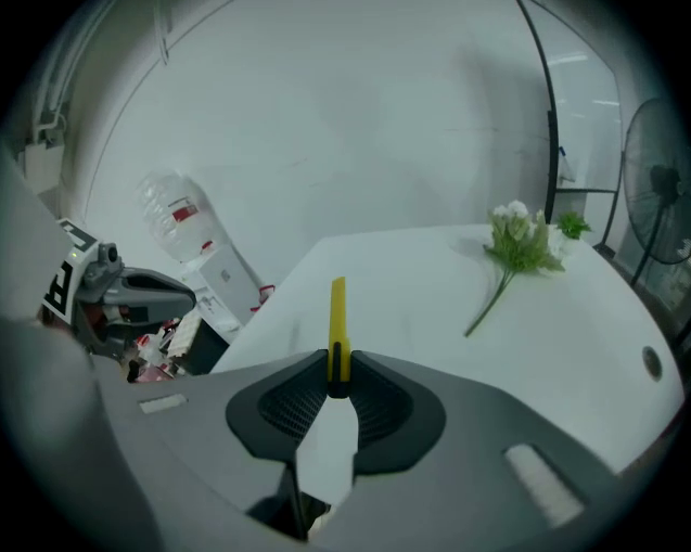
1. Distance of the white table near x=432, y=323 from the lens, in cm? Leave out the unit.
22
2. What is the depth value of pixel x=372, y=311, in cm? Leave out the unit.
27
3. Distance between the white table near x=432, y=323 and pixel x=276, y=304 please
Report lengths in cm. Leave out the unit.
32
4. Where along the depth axis is pixel x=462, y=292, counting from the camera, in cm? Leave out the unit.
25
5. In this picture, how far from the camera is pixel x=330, y=218, in cm? Leave out the unit.
76
6. I wonder if pixel x=406, y=345 is further away from the camera than pixel x=213, y=245.
No
